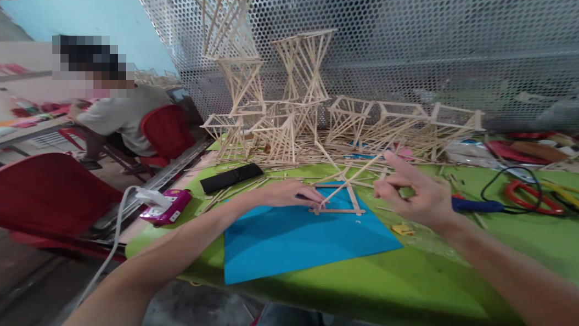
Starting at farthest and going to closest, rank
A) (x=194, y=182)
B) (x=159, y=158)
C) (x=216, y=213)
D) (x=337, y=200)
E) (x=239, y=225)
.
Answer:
(x=159, y=158) > (x=194, y=182) > (x=337, y=200) > (x=239, y=225) > (x=216, y=213)

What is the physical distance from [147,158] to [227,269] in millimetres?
1556

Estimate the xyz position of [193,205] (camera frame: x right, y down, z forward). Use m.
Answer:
(-0.223, 0.131, 0.376)

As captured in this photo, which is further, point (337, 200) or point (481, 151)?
point (481, 151)

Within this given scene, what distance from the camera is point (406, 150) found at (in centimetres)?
55.7

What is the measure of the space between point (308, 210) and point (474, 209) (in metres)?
0.310

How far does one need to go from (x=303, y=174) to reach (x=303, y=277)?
295 mm

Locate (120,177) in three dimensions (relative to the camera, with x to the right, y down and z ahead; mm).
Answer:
(-1709, 194, 1630)

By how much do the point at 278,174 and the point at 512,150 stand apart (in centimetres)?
66.8

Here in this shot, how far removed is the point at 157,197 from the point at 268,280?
0.909ft

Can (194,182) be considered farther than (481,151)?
No

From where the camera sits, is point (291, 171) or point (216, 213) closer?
point (216, 213)

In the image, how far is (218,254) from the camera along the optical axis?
274 mm

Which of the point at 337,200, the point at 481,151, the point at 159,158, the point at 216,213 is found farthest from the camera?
the point at 159,158

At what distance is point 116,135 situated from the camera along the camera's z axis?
1255mm

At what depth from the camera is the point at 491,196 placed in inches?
15.78

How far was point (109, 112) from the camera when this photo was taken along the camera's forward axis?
909 millimetres

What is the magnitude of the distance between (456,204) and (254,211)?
395 mm

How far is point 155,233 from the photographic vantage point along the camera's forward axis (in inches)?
12.17

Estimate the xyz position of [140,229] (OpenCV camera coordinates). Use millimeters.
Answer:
(-307, 182, 320)

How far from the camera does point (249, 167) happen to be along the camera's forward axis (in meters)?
0.666

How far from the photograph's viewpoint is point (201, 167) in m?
0.524

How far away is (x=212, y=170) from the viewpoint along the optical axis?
506 millimetres
